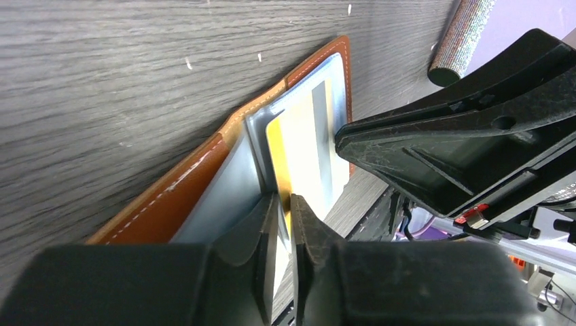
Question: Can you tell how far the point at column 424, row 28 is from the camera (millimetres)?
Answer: ~301 millimetres

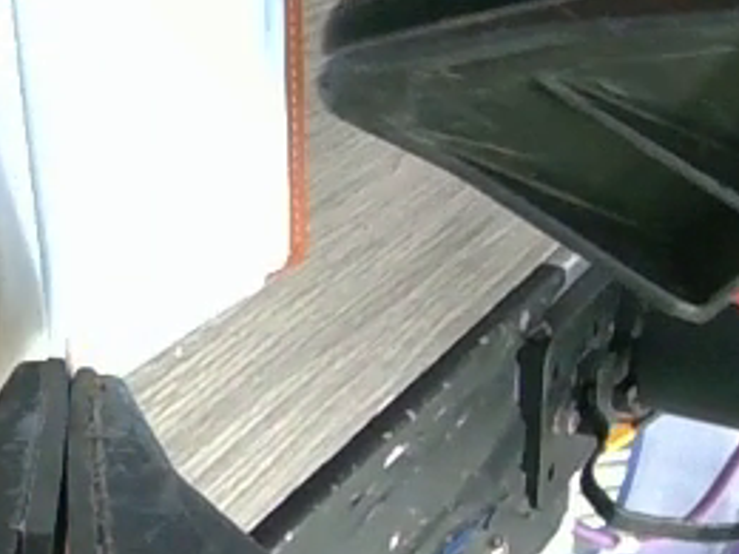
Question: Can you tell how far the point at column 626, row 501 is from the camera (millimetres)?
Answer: ~557 millimetres

